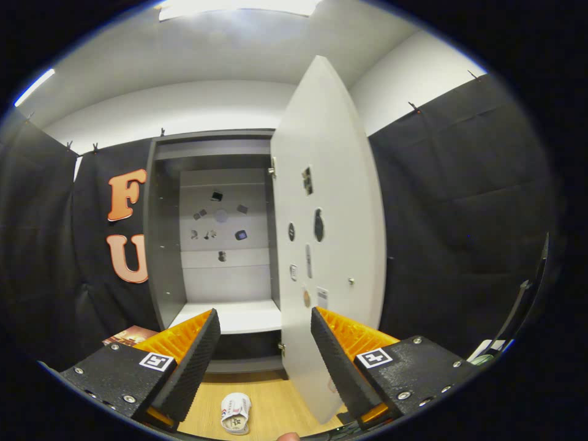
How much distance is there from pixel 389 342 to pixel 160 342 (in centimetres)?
13.2

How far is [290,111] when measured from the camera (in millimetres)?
348

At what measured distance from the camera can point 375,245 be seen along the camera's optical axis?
6.38 inches

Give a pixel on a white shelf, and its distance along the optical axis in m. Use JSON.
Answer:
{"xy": [236, 315], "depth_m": 0.544}

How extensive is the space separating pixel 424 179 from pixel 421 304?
70.8 cm

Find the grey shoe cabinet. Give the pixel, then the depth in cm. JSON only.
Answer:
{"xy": [163, 245], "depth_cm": 48.2}

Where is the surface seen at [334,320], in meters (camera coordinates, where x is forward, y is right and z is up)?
(0.126, 0.031, -0.082)

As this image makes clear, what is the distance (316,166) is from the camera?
26.7cm

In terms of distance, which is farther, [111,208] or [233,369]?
[111,208]

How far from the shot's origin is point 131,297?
695 millimetres

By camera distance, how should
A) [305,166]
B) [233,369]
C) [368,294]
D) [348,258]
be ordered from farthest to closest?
[233,369] → [305,166] → [348,258] → [368,294]

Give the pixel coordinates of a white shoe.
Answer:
(236, 414)

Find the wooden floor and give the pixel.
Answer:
(285,398)

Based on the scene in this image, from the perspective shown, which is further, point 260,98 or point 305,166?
point 260,98

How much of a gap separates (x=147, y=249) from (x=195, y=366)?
0.427 meters

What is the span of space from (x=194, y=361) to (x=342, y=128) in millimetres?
258

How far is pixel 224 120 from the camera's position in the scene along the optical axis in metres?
1.051

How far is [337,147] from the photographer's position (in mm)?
210

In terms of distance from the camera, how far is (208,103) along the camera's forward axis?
1.038 metres

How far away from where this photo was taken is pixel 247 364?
0.460 meters

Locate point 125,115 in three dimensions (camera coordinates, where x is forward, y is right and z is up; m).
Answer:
(0.828, -1.122, 0.884)
